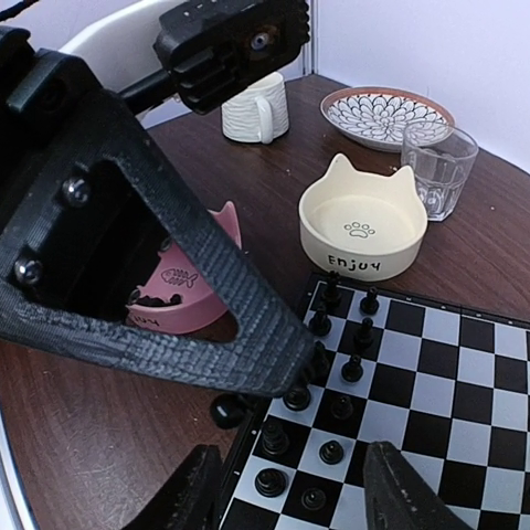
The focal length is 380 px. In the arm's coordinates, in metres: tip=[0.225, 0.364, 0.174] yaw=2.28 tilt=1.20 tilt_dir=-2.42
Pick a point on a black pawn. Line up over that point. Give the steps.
Black pawn: at (272, 480)
Where the gripper would land: (302, 517)
Error right in the image ≈ -0.019 m
Error up in the image ≈ 0.024 m
Image right, in the arm's axes = (cos(yaw), sin(yaw)) = (cos(2.28), sin(2.28)) = (-0.651, 0.759)
Image up, in the arm's axes = (-sin(yaw), cos(yaw)) = (-0.759, -0.651)
Move = error right × image right + error up × image up = -0.019 × (-0.651, 0.759) + 0.024 × (-0.759, -0.651) = (-0.006, -0.030) m
Target = tip + move = (0.225, 0.364) + (-0.006, -0.030) = (0.219, 0.334) m
Distance to move = √((-0.006)² + (-0.030)²) = 0.031 m
Lined up already (within 0.02 m)? 0.031 ≥ 0.02, so no
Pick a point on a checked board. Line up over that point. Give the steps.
Checked board: at (445, 391)
Where the gripper would land: (302, 517)
Error right in the image ≈ 0.108 m
Error up in the image ≈ 0.083 m
Image right, in the arm's axes = (cos(yaw), sin(yaw)) = (cos(2.28), sin(2.28)) = (-0.651, 0.759)
Image up, in the arm's axes = (-sin(yaw), cos(yaw)) = (-0.759, -0.651)
Move = error right × image right + error up × image up = 0.108 × (-0.651, 0.759) + 0.083 × (-0.759, -0.651) = (-0.133, 0.028) m
Target = tip + move = (0.225, 0.364) + (-0.133, 0.028) = (0.092, 0.392) m
Distance to move = √((-0.133)² + 0.028²) = 0.136 m
Lined up already (within 0.02 m)? 0.136 ≥ 0.02, so no
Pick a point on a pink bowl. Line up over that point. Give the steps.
Pink bowl: at (176, 276)
Where the gripper would land: (302, 517)
Error right in the image ≈ -0.114 m
Error up in the image ≈ 0.207 m
Image right, in the arm's axes = (cos(yaw), sin(yaw)) = (cos(2.28), sin(2.28)) = (-0.651, 0.759)
Image up, in the arm's axes = (-sin(yaw), cos(yaw)) = (-0.759, -0.651)
Move = error right × image right + error up × image up = -0.114 × (-0.651, 0.759) + 0.207 × (-0.759, -0.651) = (-0.083, -0.221) m
Target = tip + move = (0.225, 0.364) + (-0.083, -0.221) = (0.142, 0.143) m
Distance to move = √((-0.083)² + (-0.221)²) = 0.236 m
Lined up already (within 0.02 m)? 0.236 ≥ 0.02, so no
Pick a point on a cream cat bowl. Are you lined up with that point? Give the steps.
Cream cat bowl: at (362, 220)
Where the gripper would land: (302, 517)
Error right in the image ≈ 0.071 m
Error up in the image ≈ 0.281 m
Image right, in the arm's axes = (cos(yaw), sin(yaw)) = (cos(2.28), sin(2.28)) = (-0.651, 0.759)
Image up, in the arm's axes = (-sin(yaw), cos(yaw)) = (-0.759, -0.651)
Move = error right × image right + error up × image up = 0.071 × (-0.651, 0.759) + 0.281 × (-0.759, -0.651) = (-0.260, -0.129) m
Target = tip + move = (0.225, 0.364) + (-0.260, -0.129) = (-0.035, 0.235) m
Distance to move = √((-0.260)² + (-0.129)²) = 0.290 m
Lined up (within 0.02 m)? 0.290 ≥ 0.02, so no
